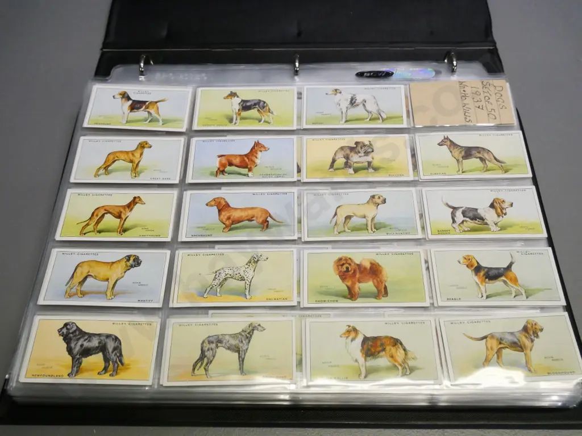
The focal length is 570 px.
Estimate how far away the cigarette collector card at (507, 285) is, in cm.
31.3
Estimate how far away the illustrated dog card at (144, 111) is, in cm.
37.8
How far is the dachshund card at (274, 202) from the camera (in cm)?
34.2
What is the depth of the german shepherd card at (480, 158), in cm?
36.0
